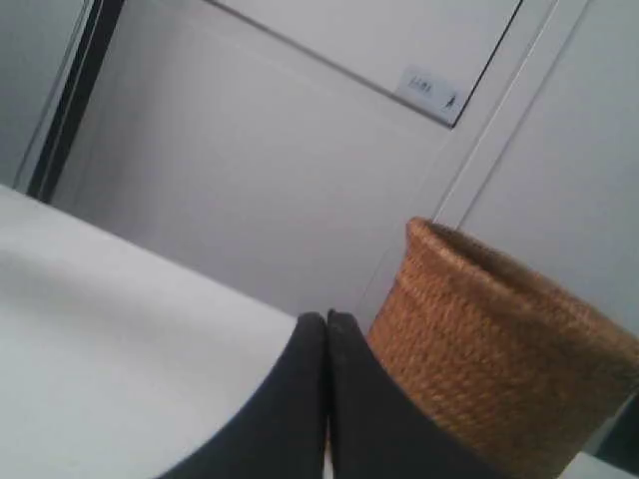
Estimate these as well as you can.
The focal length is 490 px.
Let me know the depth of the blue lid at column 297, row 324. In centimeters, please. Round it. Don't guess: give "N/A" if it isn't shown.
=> N/A
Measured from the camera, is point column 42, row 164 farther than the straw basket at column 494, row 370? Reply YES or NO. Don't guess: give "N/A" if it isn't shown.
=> YES.
